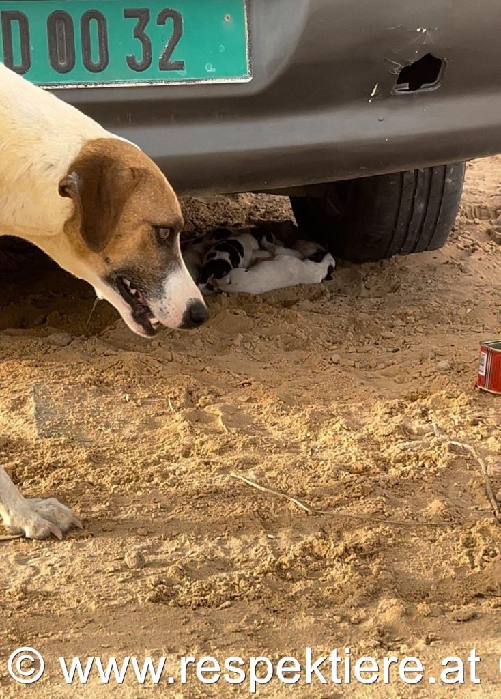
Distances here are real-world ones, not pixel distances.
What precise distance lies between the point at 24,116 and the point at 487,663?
1.99 meters

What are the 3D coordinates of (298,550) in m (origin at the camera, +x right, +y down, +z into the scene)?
(0.14, 0.60, 2.98)

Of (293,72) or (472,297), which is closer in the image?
(293,72)

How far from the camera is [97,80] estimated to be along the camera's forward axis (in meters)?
3.50

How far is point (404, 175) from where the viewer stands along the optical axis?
474 cm

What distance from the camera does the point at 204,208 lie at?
6.34 metres

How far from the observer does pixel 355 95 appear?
3770 mm

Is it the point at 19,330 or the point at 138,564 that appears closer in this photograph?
the point at 138,564

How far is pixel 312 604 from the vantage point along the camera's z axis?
108 inches

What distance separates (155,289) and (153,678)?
1.23 metres

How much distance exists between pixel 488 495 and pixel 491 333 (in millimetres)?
1489

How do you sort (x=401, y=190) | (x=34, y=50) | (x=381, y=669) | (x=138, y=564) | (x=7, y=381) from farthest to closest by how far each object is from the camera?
(x=401, y=190) → (x=7, y=381) → (x=34, y=50) → (x=138, y=564) → (x=381, y=669)

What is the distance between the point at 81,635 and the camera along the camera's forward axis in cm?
261

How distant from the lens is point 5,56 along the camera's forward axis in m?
3.41

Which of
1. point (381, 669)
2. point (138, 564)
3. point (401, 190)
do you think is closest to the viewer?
point (381, 669)

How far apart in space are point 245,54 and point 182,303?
3.30ft

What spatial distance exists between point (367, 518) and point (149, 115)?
1.62m

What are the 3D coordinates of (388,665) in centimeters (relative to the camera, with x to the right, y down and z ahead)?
(34, 78, 248)

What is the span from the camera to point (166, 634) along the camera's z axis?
2594 millimetres

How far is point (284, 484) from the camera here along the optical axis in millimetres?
3383

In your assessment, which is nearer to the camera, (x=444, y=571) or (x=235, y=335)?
(x=444, y=571)

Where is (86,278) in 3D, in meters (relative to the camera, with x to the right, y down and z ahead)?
(-0.53, -0.23, 3.23)

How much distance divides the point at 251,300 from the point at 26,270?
124 centimetres
